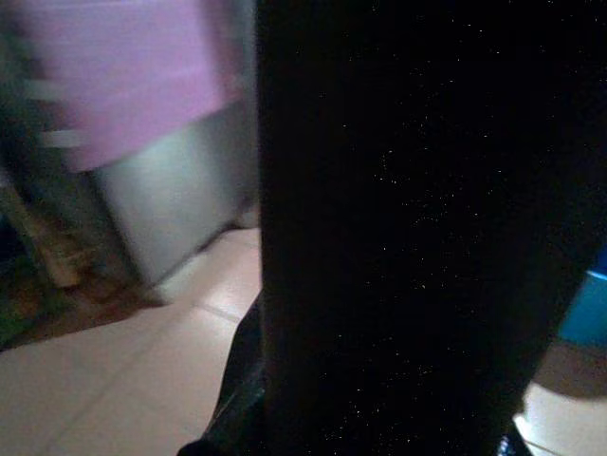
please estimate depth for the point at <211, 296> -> 42.8 in
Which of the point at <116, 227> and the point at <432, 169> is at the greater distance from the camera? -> the point at <116, 227>
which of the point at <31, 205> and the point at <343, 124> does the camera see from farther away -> the point at <31, 205>
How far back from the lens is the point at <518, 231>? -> 2.2 in
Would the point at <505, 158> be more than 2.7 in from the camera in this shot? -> no
